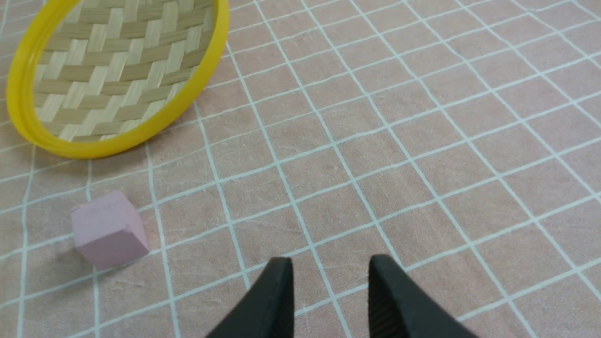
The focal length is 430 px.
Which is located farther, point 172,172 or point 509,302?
point 172,172

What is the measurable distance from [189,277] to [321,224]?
0.09 m

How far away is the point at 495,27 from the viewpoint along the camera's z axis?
411mm

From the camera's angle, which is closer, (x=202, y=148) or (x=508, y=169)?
(x=508, y=169)

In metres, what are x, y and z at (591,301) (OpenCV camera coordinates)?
(0.167, 0.076, 0.243)

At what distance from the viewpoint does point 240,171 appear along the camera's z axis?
0.34 meters

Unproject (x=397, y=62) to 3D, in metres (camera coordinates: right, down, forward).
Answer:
(0.089, -0.098, 0.398)

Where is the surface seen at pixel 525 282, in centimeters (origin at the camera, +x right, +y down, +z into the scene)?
(13.4, 6.8, 25.5)

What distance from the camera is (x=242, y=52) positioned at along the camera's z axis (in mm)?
439

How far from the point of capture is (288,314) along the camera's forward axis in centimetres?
11.3

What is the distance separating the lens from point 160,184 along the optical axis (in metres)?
0.34

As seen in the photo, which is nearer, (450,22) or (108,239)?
(108,239)

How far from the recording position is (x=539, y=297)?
24.9 centimetres

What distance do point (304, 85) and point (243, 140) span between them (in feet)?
0.27

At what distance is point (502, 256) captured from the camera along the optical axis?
0.27m

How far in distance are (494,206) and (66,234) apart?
12.01 inches

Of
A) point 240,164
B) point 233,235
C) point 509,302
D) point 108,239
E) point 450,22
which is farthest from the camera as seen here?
point 450,22

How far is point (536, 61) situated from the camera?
375 mm

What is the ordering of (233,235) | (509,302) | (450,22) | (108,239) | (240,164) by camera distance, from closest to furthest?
(509,302) < (108,239) < (233,235) < (240,164) < (450,22)

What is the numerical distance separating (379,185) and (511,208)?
0.292 ft

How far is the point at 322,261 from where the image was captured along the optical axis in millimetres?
282

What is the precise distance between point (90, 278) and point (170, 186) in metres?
0.08

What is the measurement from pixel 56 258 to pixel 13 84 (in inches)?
7.77
